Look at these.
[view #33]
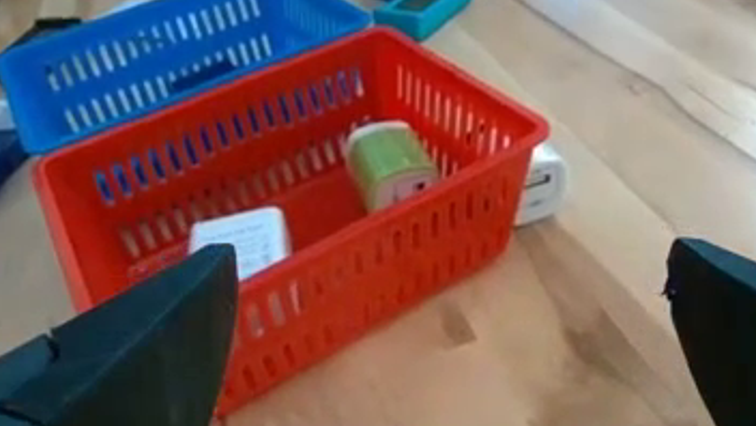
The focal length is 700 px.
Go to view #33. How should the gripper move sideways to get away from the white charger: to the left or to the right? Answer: left
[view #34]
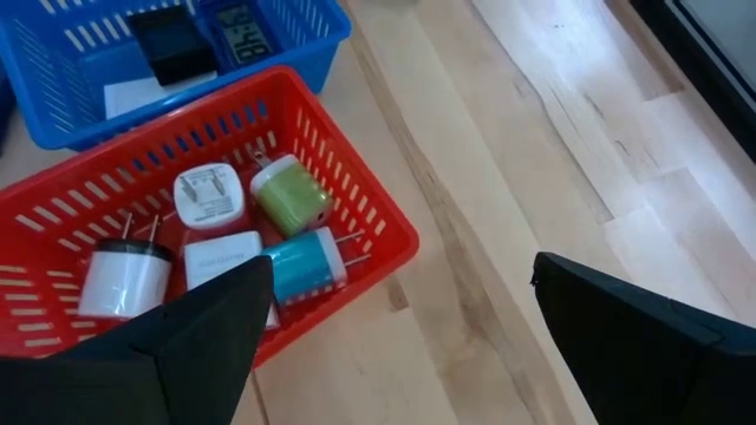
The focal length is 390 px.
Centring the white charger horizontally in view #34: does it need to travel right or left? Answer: right
